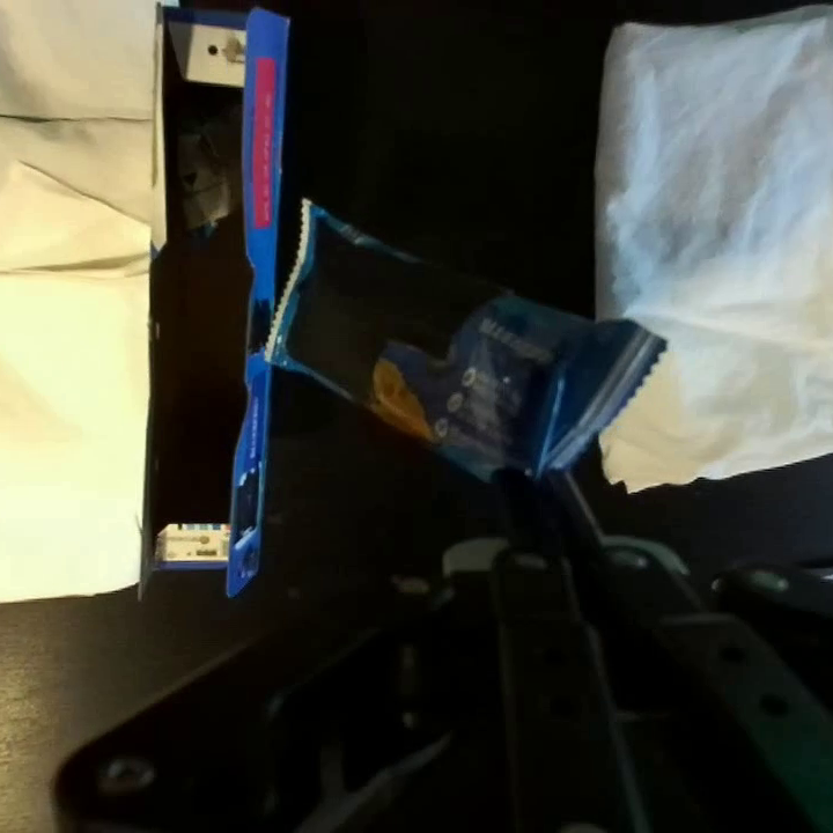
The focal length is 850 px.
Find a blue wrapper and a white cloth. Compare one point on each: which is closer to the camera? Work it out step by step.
Blue wrapper: at (501, 377), depth ≈ 16.1 cm
White cloth: at (19, 437), depth ≈ 40.6 cm
Compare the depths: 16.1 < 40.6
Closer: blue wrapper
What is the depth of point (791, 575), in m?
0.121
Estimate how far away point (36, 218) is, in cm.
38.2
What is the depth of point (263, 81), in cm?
25.7
